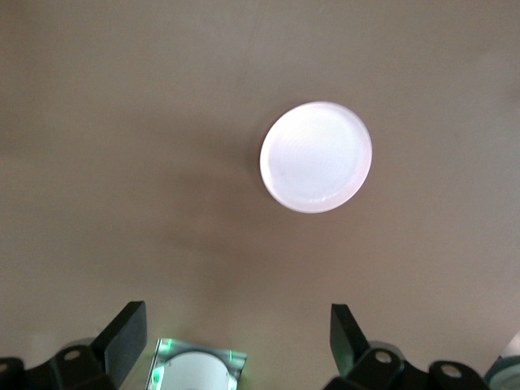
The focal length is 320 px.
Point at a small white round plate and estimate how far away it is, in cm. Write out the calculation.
Location: (317, 148)
Opposite edges: (260, 157), (371, 157)
Size in the image = 371 − 260 = 111 px
Actual size ≈ 18.6 cm
Depth = focal length × actual size / size in the image = 320 × 18.6 / 111 = 53.6 cm
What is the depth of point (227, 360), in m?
0.686
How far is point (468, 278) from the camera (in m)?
0.646
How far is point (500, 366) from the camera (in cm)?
74.4
